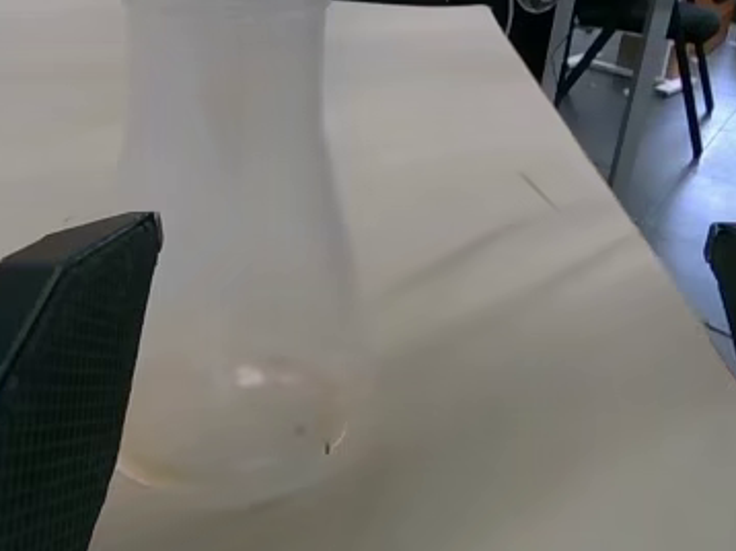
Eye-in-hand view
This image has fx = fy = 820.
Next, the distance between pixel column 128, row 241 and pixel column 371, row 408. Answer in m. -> 0.168
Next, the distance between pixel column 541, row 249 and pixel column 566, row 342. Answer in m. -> 0.068
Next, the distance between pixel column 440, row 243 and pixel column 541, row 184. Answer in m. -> 0.093
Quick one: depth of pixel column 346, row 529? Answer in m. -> 0.211
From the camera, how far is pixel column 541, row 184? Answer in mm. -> 415
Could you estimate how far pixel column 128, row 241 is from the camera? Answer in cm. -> 9.0
